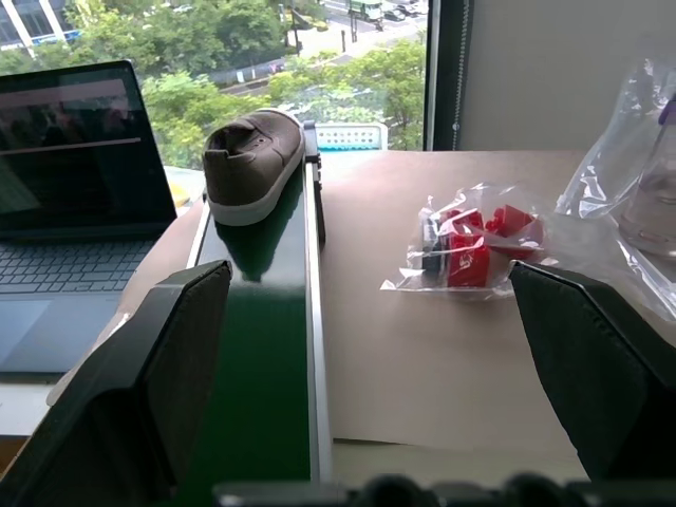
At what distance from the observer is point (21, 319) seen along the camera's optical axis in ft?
1.478

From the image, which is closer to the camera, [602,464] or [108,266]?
[602,464]

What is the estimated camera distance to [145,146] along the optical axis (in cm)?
51.2

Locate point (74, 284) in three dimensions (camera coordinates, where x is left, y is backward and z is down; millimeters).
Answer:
(315, -490, 37)

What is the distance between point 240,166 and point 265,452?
201 mm

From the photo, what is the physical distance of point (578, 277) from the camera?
3.21 inches

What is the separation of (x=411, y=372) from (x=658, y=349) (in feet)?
0.751

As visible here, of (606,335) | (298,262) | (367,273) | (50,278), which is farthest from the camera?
(50,278)

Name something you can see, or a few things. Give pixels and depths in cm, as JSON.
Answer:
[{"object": "shoe", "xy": [251, 165], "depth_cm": 31.2}]

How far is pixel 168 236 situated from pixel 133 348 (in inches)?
15.20

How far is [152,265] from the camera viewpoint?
15.34 inches

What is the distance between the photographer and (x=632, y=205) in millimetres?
321

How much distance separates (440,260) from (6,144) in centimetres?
58.2

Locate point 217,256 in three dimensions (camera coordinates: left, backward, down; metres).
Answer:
(0.088, -0.299, 0.001)

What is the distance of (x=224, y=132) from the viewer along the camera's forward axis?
0.349m

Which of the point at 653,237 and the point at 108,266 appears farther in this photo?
the point at 108,266

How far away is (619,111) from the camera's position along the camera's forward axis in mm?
382

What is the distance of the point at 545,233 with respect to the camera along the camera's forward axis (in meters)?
0.318
